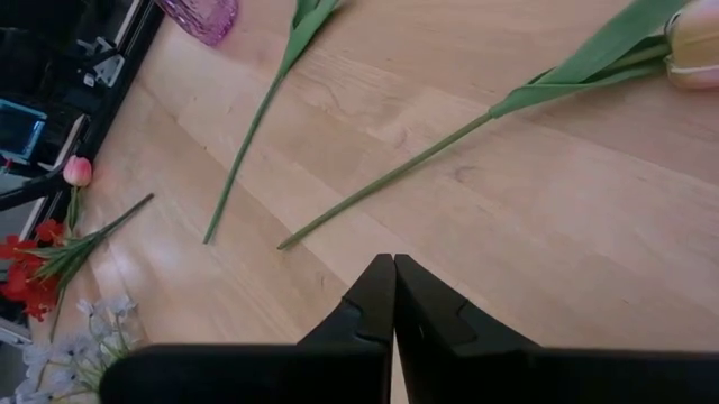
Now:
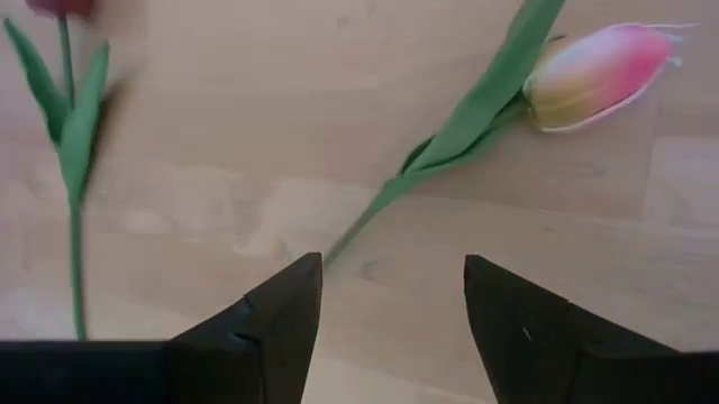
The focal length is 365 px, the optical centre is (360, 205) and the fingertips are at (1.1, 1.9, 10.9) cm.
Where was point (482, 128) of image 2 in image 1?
[615, 57]
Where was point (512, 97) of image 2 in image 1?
[655, 35]
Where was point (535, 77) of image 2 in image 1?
[683, 13]
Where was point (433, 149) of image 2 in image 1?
[560, 69]
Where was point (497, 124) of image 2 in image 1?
[630, 59]
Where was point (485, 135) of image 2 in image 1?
[615, 71]
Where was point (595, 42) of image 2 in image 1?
out of view
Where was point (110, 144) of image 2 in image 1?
[324, 40]
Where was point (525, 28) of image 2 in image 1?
out of view
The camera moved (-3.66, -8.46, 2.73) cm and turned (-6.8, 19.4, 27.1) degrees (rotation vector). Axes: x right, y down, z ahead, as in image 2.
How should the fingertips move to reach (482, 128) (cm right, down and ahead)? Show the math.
Match in image 1: (615, 57)
Lens distortion: small
Corrected for the turn = (615, 57) rotated by (6.8, -19.4, -27.1) degrees = (382, -41)
Shift in y = -41 - 128 = -169 px
Pixels from centre = -41 - 205 = -246 px
Depth = (focal length * move down - pixels from centre * move ahead) / shift = (365 * (-8.46) - (-246) * 2.73) / (-169) = (-3087.9 - (-671.58)) / (-169) = -2416.32 / (-169) = 14.3 cm
Right of the camera = (x - centre x) * depth / focal length = (482 - 360) * 14.3 / 365 = 4.8 cm
Down from the camera = (y - centre y) * depth / focal length = (128 - 205) * 14.3 / 365 = -3.0 cm
Offset = (right, down, depth) - fingertips = (4.8, -3.0, 14.3) - (1.1, 1.9, 10.9) = (3.7, -4.9, 3.4) cm
Would the fingertips close on that exact spot? no
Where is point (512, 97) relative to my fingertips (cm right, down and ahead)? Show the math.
Match in image 1: (655, 35)
Lens distortion: small
Corrected for the turn = (655, 35) rotated by (6.8, -19.4, -27.1) degrees = (404, -72)
Shift in y = -72 - 97 = -169 px
Pixels from centre = -72 - 205 = -277 px
Depth = (focal length * move down - pixels from centre * move ahead) / shift = (365 * (-8.46) - (-277) * 2.73) / (-169) = (-3087.9 - (-756.21)) / (-169) = -2331.69 / (-169) = 13.8 cm
Right of the camera = (x - centre x) * depth / focal length = (512 - 360) * 13.8 / 365 = 5.7 cm
Down from the camera = (y - centre y) * depth / focal length = (97 - 205) * 13.8 / 365 = -4.1 cm
Offset = (right, down, depth) - fingertips = (5.7, -4.1, 13.8) - (1.1, 1.9, 10.9) = (4.6, -6.0, 2.9) cm
Would the fingertips close on that exact spot? no
